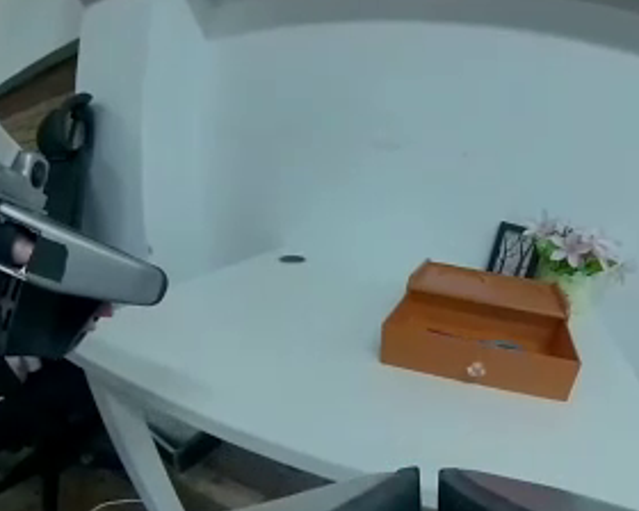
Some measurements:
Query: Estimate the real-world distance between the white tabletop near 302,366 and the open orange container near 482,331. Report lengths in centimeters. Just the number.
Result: 28.6
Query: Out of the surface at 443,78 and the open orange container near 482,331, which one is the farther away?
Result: surface at 443,78
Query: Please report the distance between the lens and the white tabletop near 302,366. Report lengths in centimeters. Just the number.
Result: 43.5
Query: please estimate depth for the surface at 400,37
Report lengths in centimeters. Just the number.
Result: 75.6
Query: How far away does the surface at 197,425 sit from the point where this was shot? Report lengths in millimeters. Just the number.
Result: 355
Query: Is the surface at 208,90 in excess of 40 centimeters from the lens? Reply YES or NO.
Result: YES
